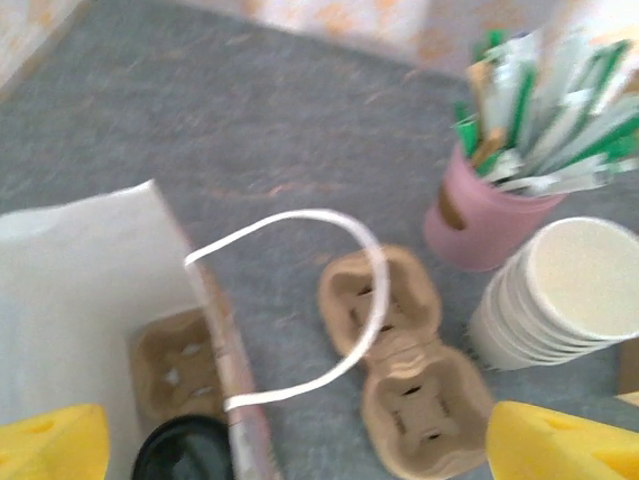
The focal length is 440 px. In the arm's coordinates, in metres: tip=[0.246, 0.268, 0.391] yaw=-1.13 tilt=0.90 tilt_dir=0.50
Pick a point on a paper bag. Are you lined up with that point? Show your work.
Paper bag: at (58, 285)
Spot straight below the gripper: (324, 458)
Gap right in the picture ≈ -0.187 m
Gap up in the picture ≈ 0.112 m
Picture right, in the arm's axes = (cos(yaw), sin(yaw)) = (cos(-1.13), sin(-1.13)) = (0.427, -0.904)
Picture up, in the arm's axes = (-sin(yaw), cos(yaw)) = (0.904, 0.427)
Move = gap right * picture right + gap up * picture up = -0.187 * (0.427, -0.904) + 0.112 * (0.904, 0.427) = (0.021, 0.217) m
Target = tip + move = (0.246, 0.268) + (0.021, 0.217) = (0.267, 0.485) m
Length of the move = sqrt(0.021^2 + 0.217^2) = 0.218 m
Lined up (within 0.02 m)? 0.218 >= 0.02, so no
